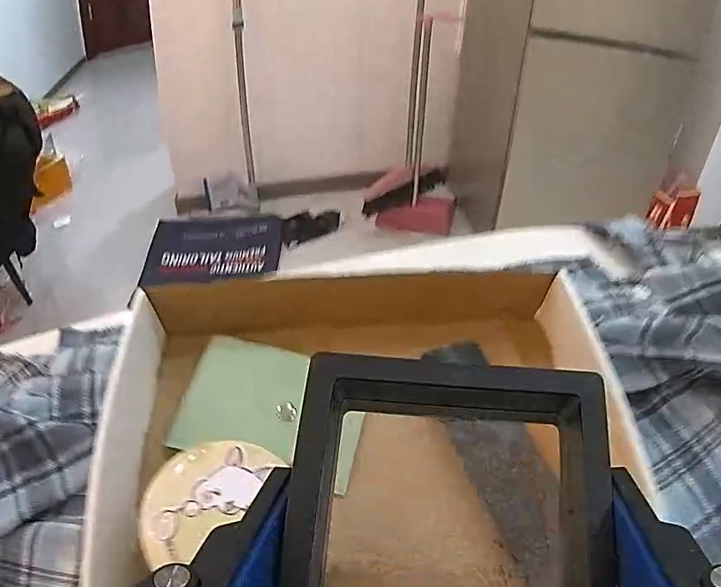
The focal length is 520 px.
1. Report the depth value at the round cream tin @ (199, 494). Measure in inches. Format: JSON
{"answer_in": 7.1}
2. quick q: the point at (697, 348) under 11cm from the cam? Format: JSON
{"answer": false}
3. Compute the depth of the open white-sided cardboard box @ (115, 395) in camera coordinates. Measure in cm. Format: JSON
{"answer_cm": 22.3}
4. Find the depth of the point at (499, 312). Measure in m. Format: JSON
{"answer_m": 0.298}
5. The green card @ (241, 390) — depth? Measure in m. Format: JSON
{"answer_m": 0.262}
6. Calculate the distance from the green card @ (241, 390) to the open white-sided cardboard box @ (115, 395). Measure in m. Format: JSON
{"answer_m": 0.068}
